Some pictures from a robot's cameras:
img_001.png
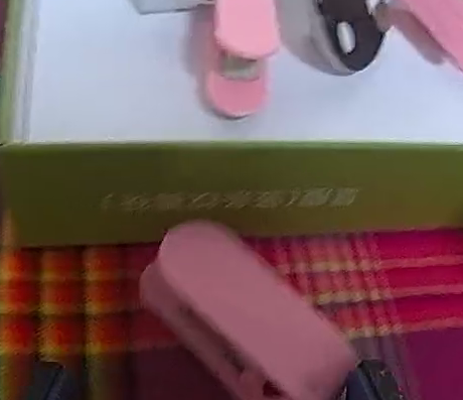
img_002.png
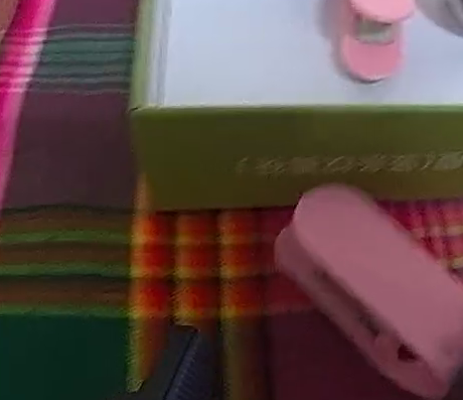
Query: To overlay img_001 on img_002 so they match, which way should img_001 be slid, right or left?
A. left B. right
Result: B. right
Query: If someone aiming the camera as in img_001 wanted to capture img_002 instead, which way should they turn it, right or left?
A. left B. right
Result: A. left
